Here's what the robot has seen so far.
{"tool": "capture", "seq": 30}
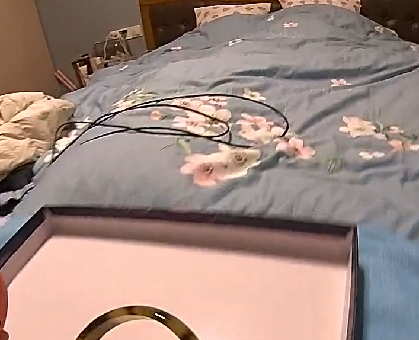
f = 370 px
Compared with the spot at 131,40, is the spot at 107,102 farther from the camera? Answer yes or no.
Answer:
no
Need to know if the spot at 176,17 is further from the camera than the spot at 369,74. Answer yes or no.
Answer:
yes
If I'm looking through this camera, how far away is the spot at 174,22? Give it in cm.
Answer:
223.7 centimeters
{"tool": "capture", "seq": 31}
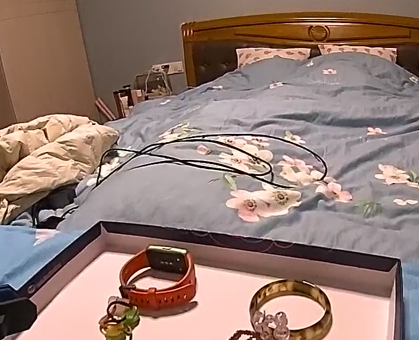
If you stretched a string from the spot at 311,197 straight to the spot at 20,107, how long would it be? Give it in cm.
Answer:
234.1 centimeters
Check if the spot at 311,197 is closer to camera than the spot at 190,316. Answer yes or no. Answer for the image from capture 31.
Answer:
no
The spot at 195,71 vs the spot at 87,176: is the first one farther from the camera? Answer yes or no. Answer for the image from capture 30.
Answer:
yes
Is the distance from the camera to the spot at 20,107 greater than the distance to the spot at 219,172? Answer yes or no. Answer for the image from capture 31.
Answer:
yes
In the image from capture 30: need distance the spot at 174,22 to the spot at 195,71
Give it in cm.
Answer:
138.6 centimeters
